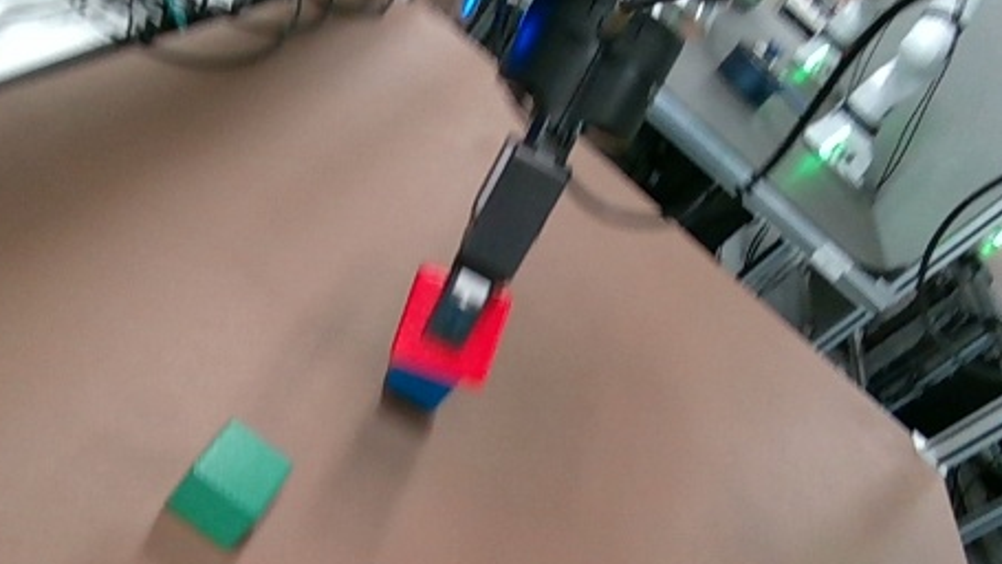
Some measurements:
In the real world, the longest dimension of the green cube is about 0.07 metres.
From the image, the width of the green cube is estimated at 0.05 metres.
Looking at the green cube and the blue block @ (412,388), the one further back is the blue block.
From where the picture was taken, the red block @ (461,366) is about 0.53 metres away.
